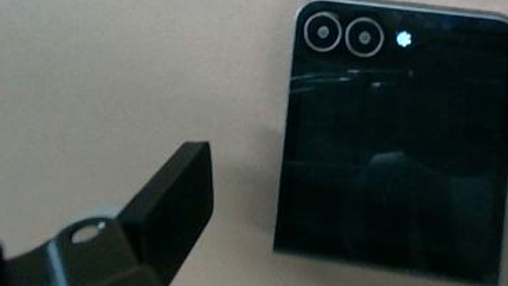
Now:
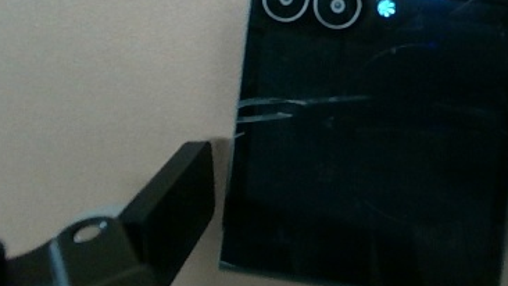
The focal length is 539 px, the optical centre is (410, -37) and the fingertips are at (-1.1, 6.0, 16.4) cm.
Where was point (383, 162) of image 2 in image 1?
[404, 164]
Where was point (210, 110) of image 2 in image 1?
[259, 123]
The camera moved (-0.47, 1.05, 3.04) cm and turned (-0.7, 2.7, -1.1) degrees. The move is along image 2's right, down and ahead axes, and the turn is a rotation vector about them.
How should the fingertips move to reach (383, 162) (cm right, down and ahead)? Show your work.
Same point in image 1: (404, 164)
Lens distortion: small
Corrected for the turn = (404, 164) rotated by (0.7, -2.7, 1.1) degrees = (375, 156)
Parallax in x = 375 - 383 = -8 px, too small to triangulate
Estimated depth ≈ 13.9 cm
Right of the camera = (x - centre x) · depth / focal length = (383 - 410) · 13.9 / 539 = -0.7 cm
Down from the camera = (y - centre y) · depth / focal length = (162 - (-37)) · 13.9 / 539 = 5.1 cm
From the fingertips = (right, down, depth) - fingertips = (-0.7, 5.1, 13.9) - (-1.1, 6.0, 16.4) = (0.4, -0.9, -2.5) cm
Between the fingers? maybe
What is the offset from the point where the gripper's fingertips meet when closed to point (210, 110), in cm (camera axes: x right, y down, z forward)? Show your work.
Same point in image 1: (259, 123)
Lens distortion: small
Corrected for the turn = (259, 123) rotated by (0.7, -2.7, 1.1) degrees = (229, 115)
Parallax in x = 229 - 210 = 19 px
Pixels from centre = 229 - 410 = -181 px
Depth = (focal length · move right - pixels from centre · move ahead) / parallax = (539 · (-0.47) - (-181) · 3.04) / 19 = (-253.33 - (-550.24)) / 19 = 296.91 / 19 = 15.6 cm
Right of the camera = (x - centre x) · depth / focal length = (210 - 410) · 15.6 / 539 = -5.8 cm
Down from the camera = (y - centre y) · depth / focal length = (110 - (-37)) · 15.6 / 539 = 4.3 cm
From the fingertips = (right, down, depth) - fingertips = (-5.8, 4.3, 15.6) - (-1.1, 6.0, 16.4) = (-4.7, -1.7, -0.8) cm
Between the fingers? no
